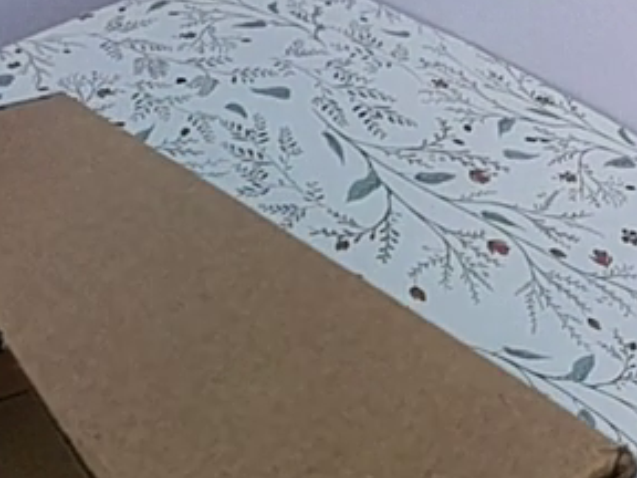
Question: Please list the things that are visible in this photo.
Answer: A brown cardboard object, a white surface with a botanical print, and a plain pale area at the top right are visible.

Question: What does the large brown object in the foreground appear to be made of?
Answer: It appears to be made of cardboard.

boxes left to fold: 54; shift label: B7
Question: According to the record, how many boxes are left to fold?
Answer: 54 boxes

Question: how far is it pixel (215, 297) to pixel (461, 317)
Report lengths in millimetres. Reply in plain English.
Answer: Pixel (215, 297) and pixel (461, 317) are 341 mm apart.

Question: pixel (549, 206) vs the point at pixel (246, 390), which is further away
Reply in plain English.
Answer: Of the pair pixel (549, 206) and the point at pixel (246, 390), the one farther out is pixel (549, 206).

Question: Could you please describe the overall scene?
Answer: A plain brown cardboard object occupies the lower left of the view. Beside it is a white surface printed with leafy branches and small reddish accents, and a plain pale area lies beyond it at the top right.

